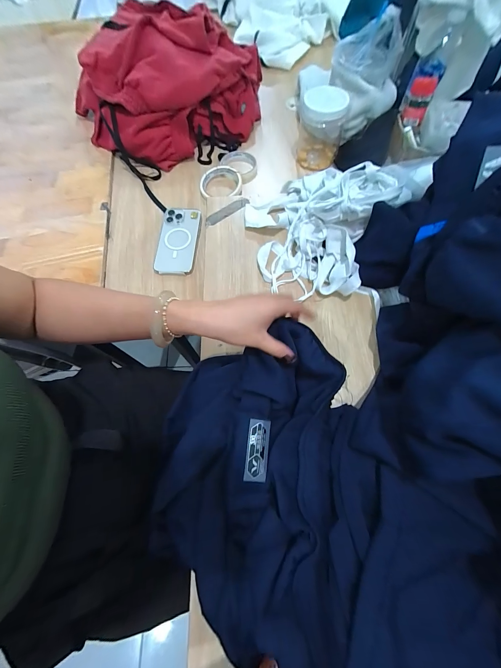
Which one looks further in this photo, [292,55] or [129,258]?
[292,55]

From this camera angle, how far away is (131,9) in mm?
645

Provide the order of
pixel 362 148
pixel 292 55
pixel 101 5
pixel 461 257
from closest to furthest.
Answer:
pixel 461 257
pixel 362 148
pixel 292 55
pixel 101 5

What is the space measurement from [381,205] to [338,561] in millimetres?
460

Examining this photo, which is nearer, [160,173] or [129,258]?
[129,258]

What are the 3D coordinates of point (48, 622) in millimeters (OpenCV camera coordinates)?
(-208, 298, 273)

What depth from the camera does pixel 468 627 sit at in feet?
0.679

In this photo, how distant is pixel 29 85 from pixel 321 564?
1.292 meters

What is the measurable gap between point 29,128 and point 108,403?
81.2cm

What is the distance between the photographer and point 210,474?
309 mm

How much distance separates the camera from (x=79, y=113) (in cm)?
69.7

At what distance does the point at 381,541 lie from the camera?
0.854 feet

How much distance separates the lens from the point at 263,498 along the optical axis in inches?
11.58

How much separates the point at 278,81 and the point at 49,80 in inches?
27.00

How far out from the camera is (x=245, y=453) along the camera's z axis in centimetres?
30.5

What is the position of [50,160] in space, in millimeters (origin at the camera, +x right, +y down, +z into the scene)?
(-484, -421, 643)

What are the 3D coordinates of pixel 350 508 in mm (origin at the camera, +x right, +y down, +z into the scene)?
(110, 191, 290)

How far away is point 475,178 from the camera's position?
315 mm

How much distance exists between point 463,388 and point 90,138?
900 millimetres

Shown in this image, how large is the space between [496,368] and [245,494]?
26.8 cm

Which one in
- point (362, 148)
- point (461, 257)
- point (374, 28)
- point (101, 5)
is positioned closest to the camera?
point (461, 257)

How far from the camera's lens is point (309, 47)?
0.828m

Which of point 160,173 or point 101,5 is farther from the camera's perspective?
point 101,5
